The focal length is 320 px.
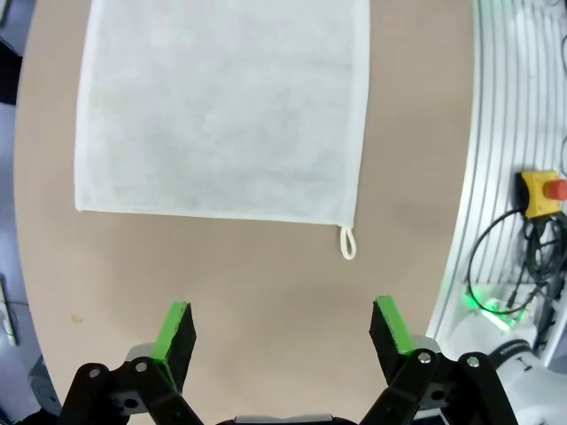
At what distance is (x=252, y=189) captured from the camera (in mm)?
346

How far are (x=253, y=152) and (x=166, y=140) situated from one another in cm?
9.9

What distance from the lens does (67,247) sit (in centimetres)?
36.2

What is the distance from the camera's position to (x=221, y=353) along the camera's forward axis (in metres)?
0.395

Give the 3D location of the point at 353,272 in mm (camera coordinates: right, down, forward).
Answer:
(83, 64, 369)

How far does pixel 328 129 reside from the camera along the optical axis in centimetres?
33.3

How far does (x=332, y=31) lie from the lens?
30.8cm

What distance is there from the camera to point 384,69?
317 millimetres

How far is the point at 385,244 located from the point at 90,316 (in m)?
0.407

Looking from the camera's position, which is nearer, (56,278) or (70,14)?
(70,14)

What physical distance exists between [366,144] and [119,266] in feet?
1.081

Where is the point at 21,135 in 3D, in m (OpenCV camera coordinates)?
(-0.359, -0.113, 0.327)

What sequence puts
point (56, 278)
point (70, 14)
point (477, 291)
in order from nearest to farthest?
1. point (70, 14)
2. point (56, 278)
3. point (477, 291)

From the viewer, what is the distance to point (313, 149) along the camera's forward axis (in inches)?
13.28

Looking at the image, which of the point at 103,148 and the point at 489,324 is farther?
the point at 489,324

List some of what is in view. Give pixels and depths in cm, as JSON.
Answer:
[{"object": "yellow stop button", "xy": [542, 190], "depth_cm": 42.7}, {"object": "towel", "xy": [221, 106], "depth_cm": 32.6}]

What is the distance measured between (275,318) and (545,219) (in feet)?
1.721

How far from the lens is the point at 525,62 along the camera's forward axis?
0.434m
